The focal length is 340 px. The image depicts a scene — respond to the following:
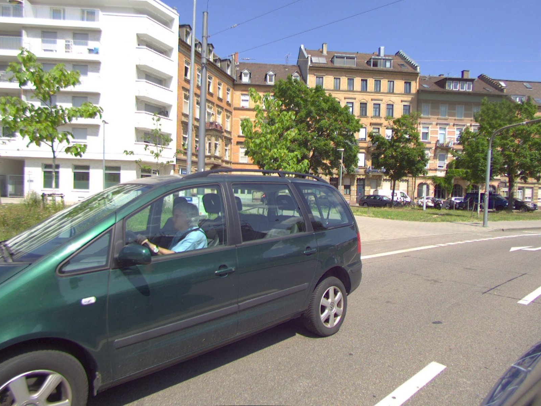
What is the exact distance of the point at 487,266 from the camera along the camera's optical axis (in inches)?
315

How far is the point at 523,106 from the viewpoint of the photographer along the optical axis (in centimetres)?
3274

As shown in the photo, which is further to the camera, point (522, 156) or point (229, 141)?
point (229, 141)

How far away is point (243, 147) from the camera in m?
15.0

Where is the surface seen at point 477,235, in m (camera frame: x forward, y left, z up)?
(14.93, -8.86, -1.35)

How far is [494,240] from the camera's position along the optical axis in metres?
13.4

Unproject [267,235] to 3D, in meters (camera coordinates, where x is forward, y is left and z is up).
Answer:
(3.93, 0.04, -0.37)

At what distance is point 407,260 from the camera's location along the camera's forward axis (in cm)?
861

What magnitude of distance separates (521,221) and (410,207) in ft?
35.5

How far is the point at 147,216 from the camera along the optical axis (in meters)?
2.52

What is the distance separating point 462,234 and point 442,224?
157 inches

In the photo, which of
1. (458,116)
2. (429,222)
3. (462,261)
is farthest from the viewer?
(458,116)

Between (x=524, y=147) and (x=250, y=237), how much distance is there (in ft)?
116

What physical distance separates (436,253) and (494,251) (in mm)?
2040

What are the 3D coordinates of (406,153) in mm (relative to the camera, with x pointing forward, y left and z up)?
(32273, -12753, 4497)

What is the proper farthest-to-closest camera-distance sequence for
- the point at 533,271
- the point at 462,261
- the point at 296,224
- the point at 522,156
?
the point at 522,156 > the point at 462,261 > the point at 533,271 > the point at 296,224

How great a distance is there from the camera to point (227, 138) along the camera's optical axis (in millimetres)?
44554

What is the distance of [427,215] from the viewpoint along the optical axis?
26076mm

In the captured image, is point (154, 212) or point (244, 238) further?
point (244, 238)

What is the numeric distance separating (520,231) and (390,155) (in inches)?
579

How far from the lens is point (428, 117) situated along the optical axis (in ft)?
161

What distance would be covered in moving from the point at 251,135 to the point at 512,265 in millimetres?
11076
